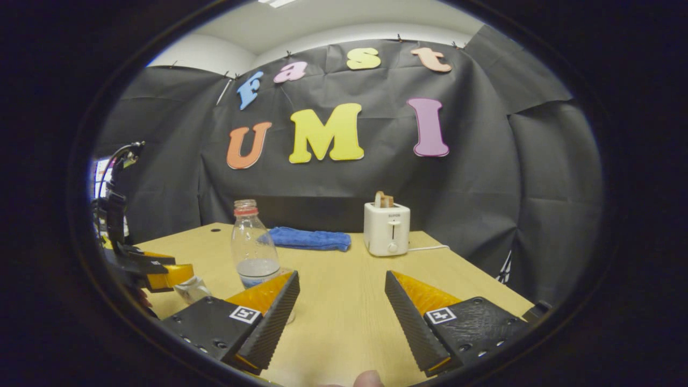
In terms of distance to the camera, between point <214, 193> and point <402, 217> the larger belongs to point <214, 193>.
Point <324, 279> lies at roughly 36.2cm from the camera.
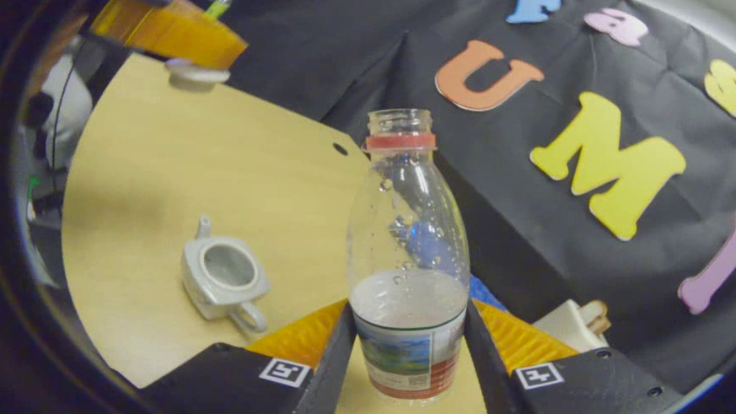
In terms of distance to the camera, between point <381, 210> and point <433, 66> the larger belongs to point <433, 66>.
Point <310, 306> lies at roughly 27.6cm from the camera.
